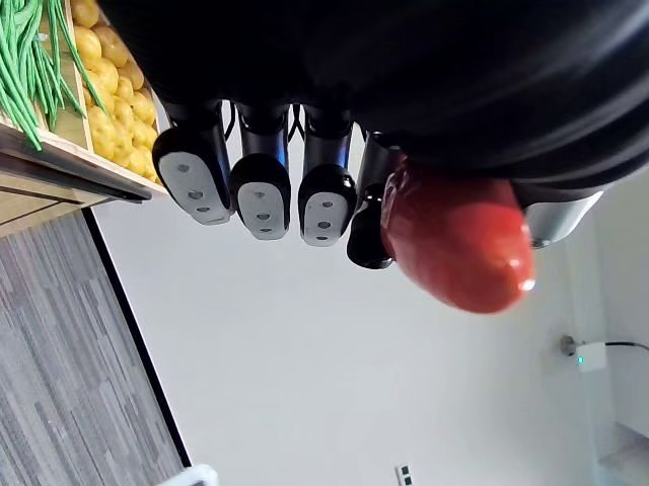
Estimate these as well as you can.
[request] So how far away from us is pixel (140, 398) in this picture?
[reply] Depth: 1.34 meters.
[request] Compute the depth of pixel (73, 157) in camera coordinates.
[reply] The camera is 0.40 meters from pixel (73, 157).
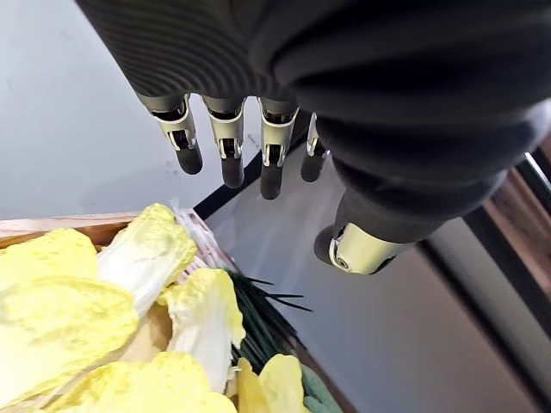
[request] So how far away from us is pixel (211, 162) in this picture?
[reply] Depth: 0.66 meters.
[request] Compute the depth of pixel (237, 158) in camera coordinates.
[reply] The camera is 0.21 meters from pixel (237, 158).
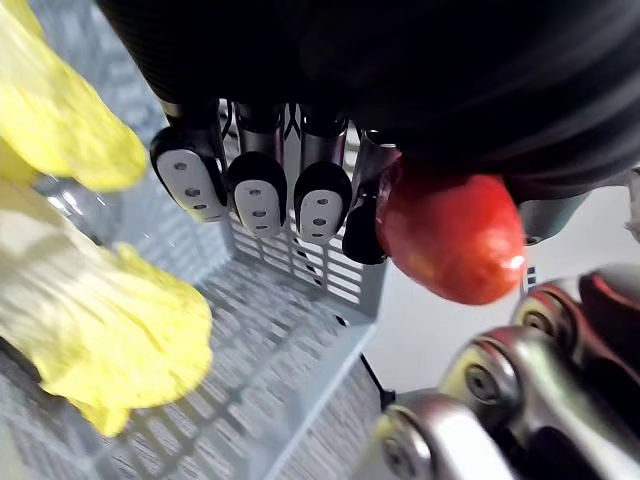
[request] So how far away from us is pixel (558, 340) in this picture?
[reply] Depth: 0.06 meters.
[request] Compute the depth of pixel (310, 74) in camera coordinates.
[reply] The camera is 0.06 meters from pixel (310, 74).
